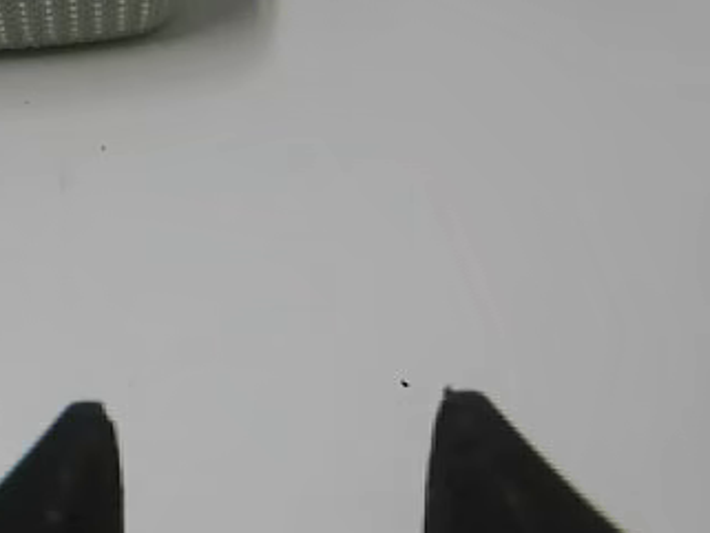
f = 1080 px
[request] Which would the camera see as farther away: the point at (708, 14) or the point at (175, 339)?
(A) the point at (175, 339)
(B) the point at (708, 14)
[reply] (B) the point at (708, 14)
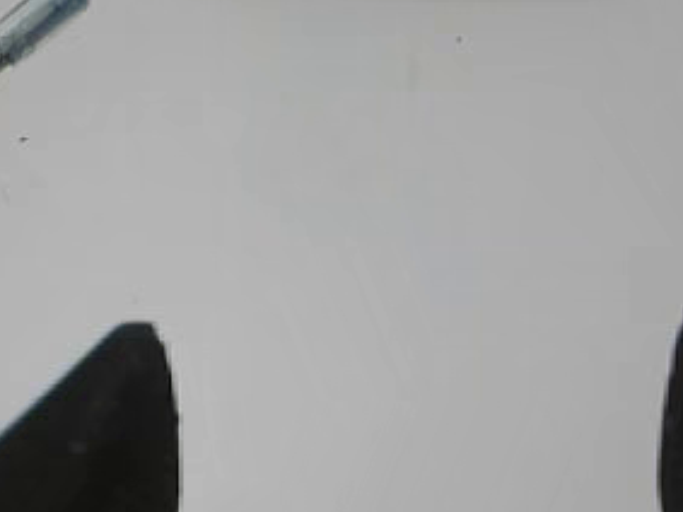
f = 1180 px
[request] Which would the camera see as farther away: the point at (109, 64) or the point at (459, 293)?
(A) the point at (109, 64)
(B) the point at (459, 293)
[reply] (A) the point at (109, 64)
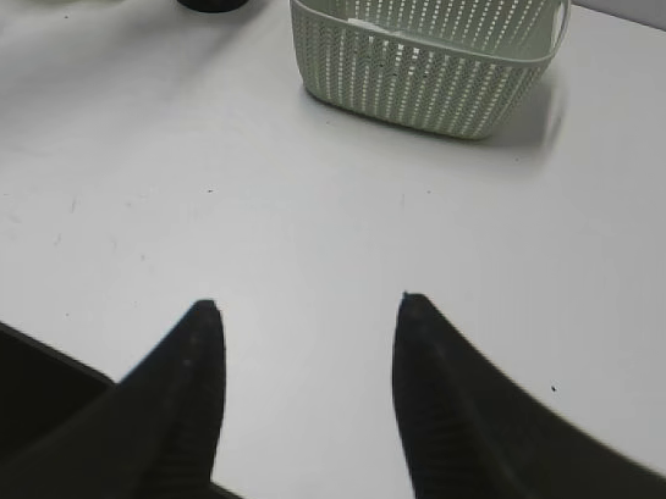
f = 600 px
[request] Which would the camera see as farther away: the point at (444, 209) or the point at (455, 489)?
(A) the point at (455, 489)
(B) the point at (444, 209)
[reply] (B) the point at (444, 209)
